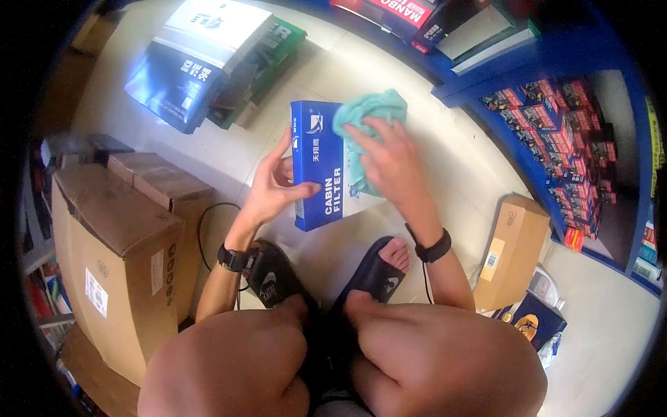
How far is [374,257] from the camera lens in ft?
1.686

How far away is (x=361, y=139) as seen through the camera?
0.949 ft

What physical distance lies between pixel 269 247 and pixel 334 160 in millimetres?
295

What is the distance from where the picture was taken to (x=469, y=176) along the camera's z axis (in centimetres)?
53.9

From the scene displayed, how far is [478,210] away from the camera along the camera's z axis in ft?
1.863

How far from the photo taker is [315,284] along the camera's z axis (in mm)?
543

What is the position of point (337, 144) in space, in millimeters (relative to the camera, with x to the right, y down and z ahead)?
(-12, -119, 337)

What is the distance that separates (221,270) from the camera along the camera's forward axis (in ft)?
0.962

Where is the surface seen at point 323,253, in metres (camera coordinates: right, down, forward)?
(-0.055, 0.092, 0.533)

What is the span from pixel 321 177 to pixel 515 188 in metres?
0.666

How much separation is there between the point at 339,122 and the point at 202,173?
1.248 ft

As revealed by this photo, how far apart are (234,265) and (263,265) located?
20.5 centimetres

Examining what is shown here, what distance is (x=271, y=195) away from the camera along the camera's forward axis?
29.3cm

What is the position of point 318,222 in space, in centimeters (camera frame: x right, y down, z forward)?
(-4.6, 0.9, 36.4)

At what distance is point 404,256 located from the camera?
518 mm

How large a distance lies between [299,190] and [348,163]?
109 mm

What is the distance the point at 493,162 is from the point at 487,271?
13.46 inches

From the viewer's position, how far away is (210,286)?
294 mm
